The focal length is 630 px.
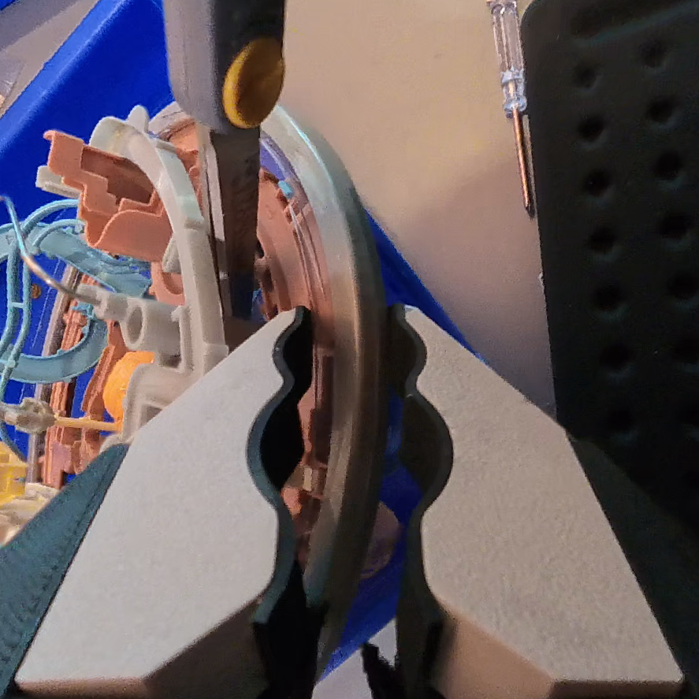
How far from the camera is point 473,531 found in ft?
0.26

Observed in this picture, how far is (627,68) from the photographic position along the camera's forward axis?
0.768 ft

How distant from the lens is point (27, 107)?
0.31m

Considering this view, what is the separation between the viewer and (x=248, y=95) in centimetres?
12.4

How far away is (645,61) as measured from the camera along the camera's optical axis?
0.760 ft

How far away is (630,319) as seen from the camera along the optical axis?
22.1 cm

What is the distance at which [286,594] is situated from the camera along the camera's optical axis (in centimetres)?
7.2

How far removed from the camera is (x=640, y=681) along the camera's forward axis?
61 millimetres

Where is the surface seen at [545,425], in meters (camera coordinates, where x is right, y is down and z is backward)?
(0.031, 0.012, -0.097)

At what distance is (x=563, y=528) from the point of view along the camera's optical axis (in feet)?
0.26
